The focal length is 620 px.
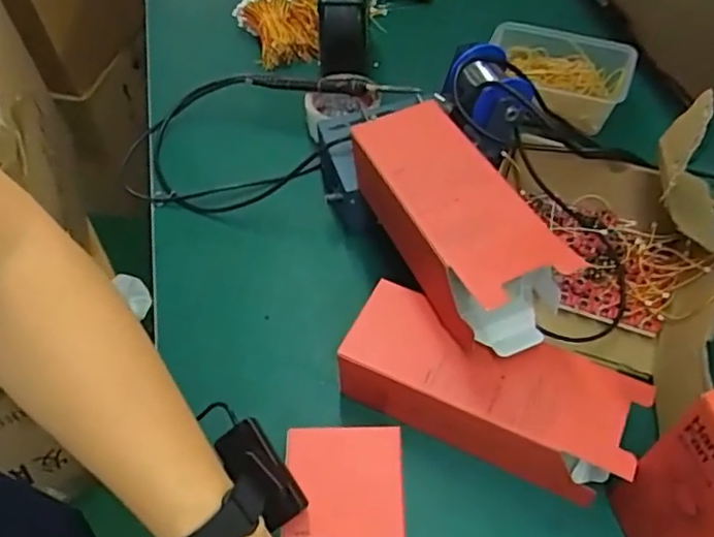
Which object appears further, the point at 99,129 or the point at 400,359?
the point at 99,129

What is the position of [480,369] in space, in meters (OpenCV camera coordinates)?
(0.097, 0.079, 0.490)

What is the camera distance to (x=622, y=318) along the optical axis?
0.577 metres

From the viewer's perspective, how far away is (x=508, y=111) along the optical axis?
618 mm

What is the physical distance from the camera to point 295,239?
2.212ft

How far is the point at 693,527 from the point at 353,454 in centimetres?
22.4

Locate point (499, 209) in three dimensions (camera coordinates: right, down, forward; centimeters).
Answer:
(11.1, -4.6, 48.6)

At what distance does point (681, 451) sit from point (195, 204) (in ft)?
1.730

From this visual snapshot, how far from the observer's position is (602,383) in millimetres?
490

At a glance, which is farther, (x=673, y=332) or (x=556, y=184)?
(x=556, y=184)

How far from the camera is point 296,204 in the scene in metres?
0.690

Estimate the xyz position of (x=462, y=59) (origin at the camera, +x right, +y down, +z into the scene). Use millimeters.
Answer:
(110, -216, 647)

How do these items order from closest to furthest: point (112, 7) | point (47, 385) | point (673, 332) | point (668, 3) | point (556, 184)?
point (47, 385) → point (673, 332) → point (556, 184) → point (668, 3) → point (112, 7)

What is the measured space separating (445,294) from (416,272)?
0.033 meters

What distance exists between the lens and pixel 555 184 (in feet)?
2.102

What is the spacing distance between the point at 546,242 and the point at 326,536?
0.831 feet

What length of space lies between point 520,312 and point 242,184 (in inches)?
14.18

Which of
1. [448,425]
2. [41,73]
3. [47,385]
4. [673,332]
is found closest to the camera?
[47,385]

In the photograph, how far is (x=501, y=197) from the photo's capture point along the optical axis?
19.41 inches

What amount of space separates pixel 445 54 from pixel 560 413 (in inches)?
21.70

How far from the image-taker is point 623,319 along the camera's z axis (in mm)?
576

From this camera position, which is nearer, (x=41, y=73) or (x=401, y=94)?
(x=401, y=94)

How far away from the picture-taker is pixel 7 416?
1043 mm
